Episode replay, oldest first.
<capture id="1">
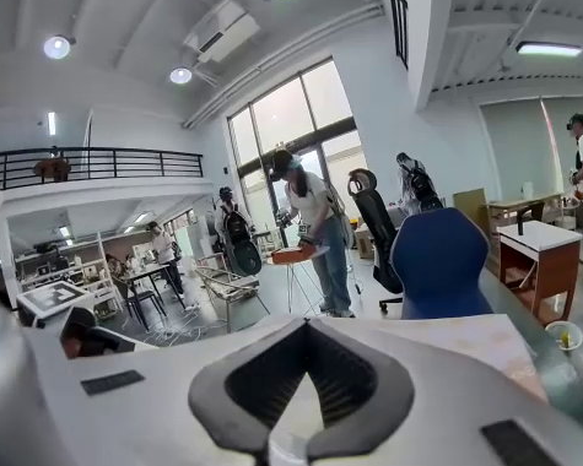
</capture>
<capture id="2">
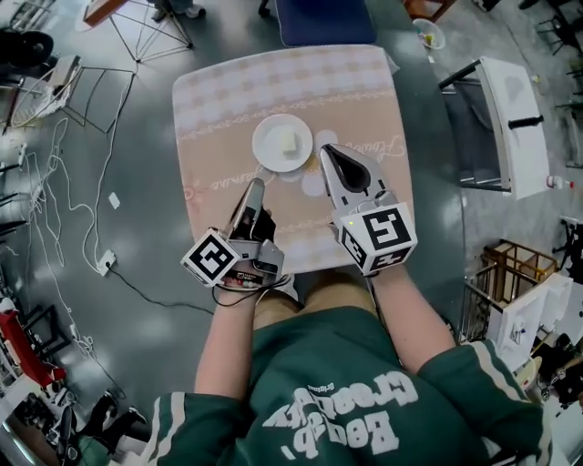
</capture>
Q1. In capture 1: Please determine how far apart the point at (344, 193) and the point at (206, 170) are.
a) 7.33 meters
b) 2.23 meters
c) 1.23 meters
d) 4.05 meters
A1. d

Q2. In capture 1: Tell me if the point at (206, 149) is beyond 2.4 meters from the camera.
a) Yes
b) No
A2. a

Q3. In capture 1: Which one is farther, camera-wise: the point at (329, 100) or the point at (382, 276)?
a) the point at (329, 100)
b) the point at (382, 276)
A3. a

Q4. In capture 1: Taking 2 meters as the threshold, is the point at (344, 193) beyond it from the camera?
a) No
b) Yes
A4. b

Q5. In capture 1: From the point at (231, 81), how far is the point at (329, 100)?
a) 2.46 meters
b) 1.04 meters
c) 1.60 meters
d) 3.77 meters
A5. a

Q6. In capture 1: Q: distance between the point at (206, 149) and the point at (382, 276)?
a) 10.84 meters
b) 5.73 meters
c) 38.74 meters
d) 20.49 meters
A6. b

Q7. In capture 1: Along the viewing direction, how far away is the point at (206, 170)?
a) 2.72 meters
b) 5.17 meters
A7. b

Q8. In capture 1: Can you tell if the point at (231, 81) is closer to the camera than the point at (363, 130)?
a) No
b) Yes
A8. a

